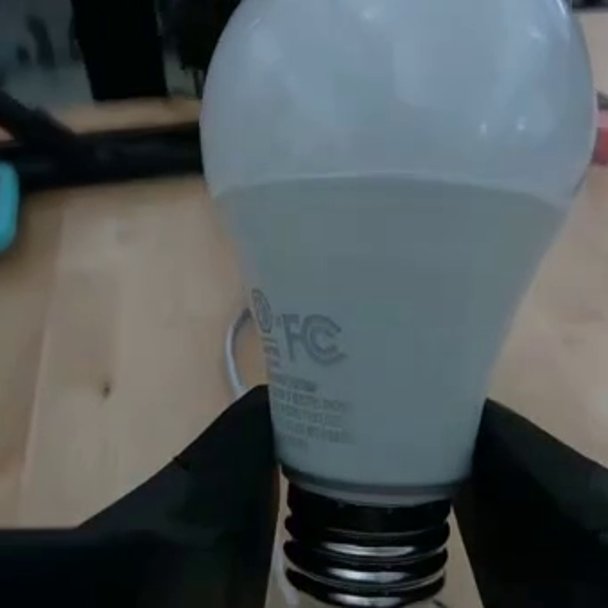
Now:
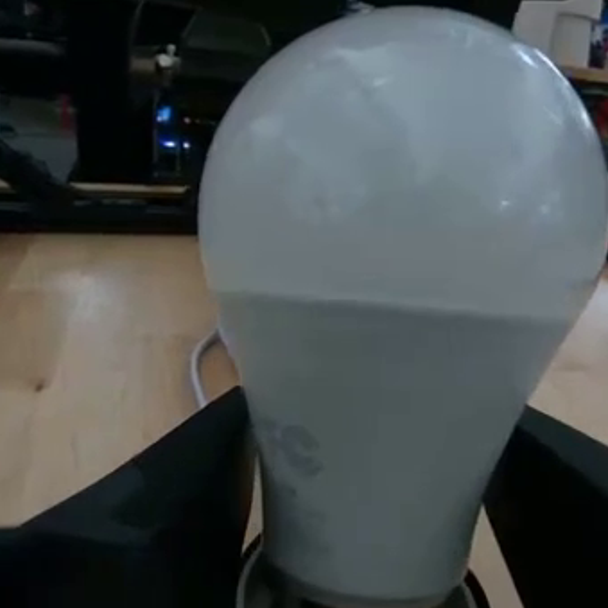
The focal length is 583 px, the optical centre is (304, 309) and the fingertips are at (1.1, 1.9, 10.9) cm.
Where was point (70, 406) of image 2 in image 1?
[136, 410]
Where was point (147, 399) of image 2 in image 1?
[197, 395]
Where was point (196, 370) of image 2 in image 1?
[232, 357]
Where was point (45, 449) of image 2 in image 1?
[125, 462]
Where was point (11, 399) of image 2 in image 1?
[85, 406]
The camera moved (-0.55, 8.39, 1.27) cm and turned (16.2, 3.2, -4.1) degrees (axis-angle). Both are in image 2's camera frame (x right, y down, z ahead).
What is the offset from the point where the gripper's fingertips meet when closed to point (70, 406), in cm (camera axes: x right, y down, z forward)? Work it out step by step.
Match in image 1: (136, 410)
Lens distortion: small
With the camera's turn undone = (136, 410) rotated by (-16.2, -3.2, 4.1) degrees = (68, 582)
Disparity in y = 582 - 406 = 176 px
Pixels from centre = 582 - 309 = 273 px
Depth = (focal length × move down - pixels from centre × move ahead) / disparity = (583 × 8.39 - 273 × 1.27) / 176 = (4891.37 - 346.71) / 176 = 4544.66 / 176 = 25.8 cm
Right of the camera = (x - centre x) × depth / focal length = (70 - 304) × 25.8 / 583 = -10.4 cm
Down from the camera = (y - centre y) × depth / focal length = (406 - 309) × 25.8 / 583 = 4.3 cm
From the fingertips = (right, down, depth) - fingertips = (-10.4, 4.3, 25.8) - (1.1, 1.9, 10.9) = (-11.5, 2.4, 14.9) cm
Would closing now pinch that exact spot? no
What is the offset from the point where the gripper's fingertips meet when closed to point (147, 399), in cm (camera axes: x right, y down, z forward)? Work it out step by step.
Match in image 1: (197, 395)
Lens distortion: small
With the camera's turn undone = (197, 395) rotated by (-16.2, -3.2, 4.1) degrees = (139, 568)
Disparity in y = 568 - 399 = 169 px
Pixels from centre = 568 - 309 = 259 px
Depth = (focal length × move down - pixels from centre × move ahead) / disparity = (583 × 8.39 - 259 × 1.27) / 169 = (4891.37 - 328.93) / 169 = 4562.44 / 169 = 27.0 cm
Right of the camera = (x - centre x) × depth / focal length = (147 - 304) × 27.0 / 583 = -7.3 cm
Down from the camera = (y - centre y) × depth / focal length = (399 - 309) × 27.0 / 583 = 4.2 cm
From the fingertips = (right, down, depth) - fingertips = (-7.3, 4.2, 27.0) - (1.1, 1.9, 10.9) = (-8.4, 2.3, 16.1) cm
Would closing now pinch that exact spot? no
